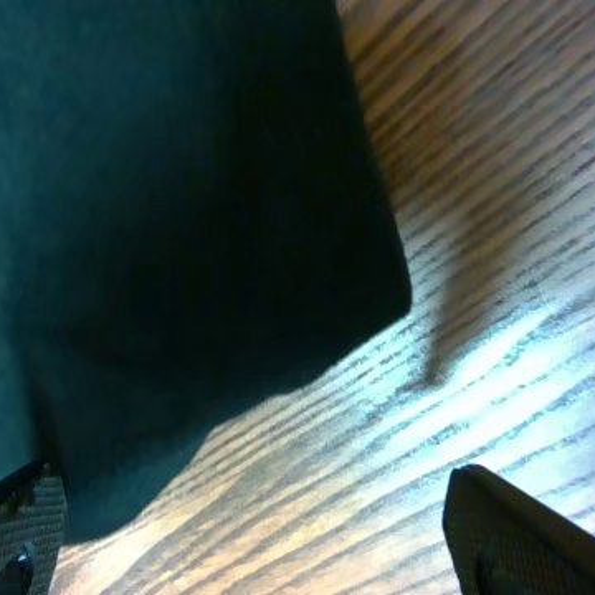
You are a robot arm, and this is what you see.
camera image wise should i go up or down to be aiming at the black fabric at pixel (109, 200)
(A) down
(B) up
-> B
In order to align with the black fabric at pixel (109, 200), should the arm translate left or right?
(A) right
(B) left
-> B
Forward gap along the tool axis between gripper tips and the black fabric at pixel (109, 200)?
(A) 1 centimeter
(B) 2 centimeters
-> B
